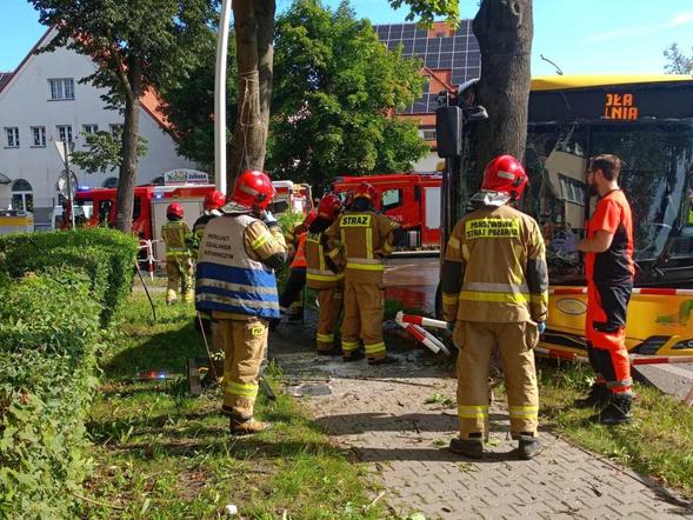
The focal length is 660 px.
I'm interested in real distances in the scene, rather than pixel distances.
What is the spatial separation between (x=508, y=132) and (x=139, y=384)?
4.03 m

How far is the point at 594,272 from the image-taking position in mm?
4966

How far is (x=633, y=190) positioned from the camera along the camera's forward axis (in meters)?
6.51

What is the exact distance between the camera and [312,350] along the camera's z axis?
7715mm

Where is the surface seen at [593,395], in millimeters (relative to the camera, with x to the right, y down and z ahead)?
(1960, 1078, 5231)

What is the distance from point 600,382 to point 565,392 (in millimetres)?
499

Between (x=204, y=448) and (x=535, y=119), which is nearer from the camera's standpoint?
(x=204, y=448)

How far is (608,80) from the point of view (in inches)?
252

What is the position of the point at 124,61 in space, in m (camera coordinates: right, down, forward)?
(-6.14, -5.47, 18.34)

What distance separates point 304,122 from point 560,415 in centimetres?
2487

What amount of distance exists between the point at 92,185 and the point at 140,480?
39.3m

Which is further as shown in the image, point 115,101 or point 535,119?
point 115,101

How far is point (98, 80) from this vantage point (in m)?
20.5

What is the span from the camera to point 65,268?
584cm

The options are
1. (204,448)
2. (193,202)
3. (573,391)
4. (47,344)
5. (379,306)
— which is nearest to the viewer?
(47,344)

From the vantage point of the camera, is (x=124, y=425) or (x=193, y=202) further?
(x=193, y=202)

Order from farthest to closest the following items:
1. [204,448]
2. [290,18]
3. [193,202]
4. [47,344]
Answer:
[290,18] → [193,202] → [204,448] → [47,344]

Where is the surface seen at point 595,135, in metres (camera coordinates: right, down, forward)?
(2.45, -1.22, 6.48)

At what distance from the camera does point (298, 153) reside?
29.5 m

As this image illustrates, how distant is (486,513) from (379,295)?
3483mm

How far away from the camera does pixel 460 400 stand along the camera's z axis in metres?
4.29

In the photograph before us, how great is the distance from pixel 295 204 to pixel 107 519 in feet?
61.6

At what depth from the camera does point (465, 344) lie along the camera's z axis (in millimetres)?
4328
